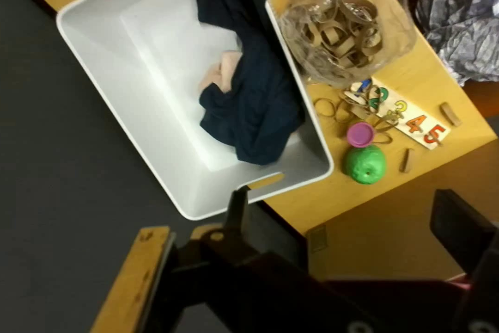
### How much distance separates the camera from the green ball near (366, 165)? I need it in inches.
25.2

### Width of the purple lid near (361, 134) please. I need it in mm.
52

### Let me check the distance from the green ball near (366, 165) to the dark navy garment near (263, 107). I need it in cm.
23.7

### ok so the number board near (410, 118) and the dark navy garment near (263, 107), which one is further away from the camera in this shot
number board

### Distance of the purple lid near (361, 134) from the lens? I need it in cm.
63.1

